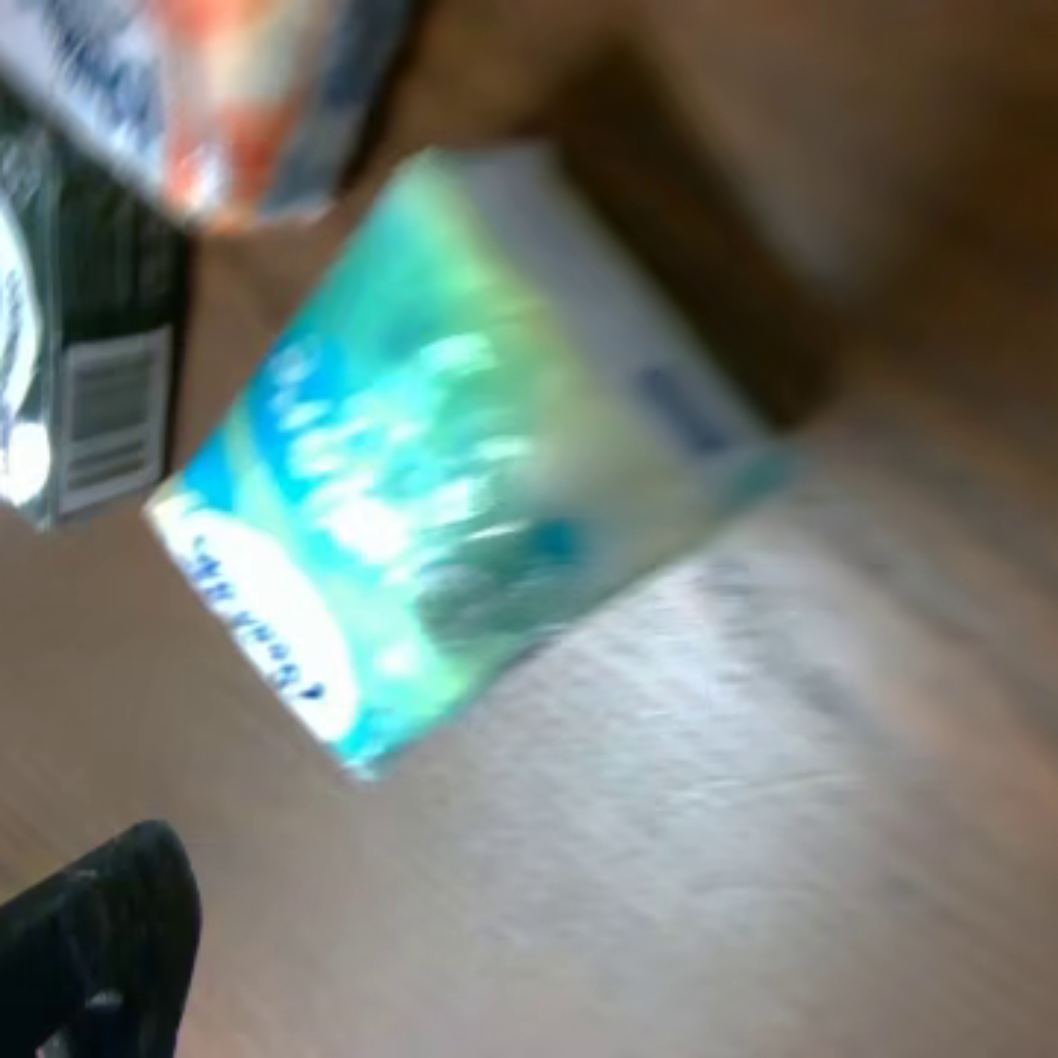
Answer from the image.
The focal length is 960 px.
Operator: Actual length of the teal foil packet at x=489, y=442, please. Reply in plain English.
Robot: Approximately 2.8 inches.
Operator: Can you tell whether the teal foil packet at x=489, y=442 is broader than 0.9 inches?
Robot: Yes
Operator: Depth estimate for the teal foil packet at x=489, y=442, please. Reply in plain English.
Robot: About 3.9 inches from the camera.
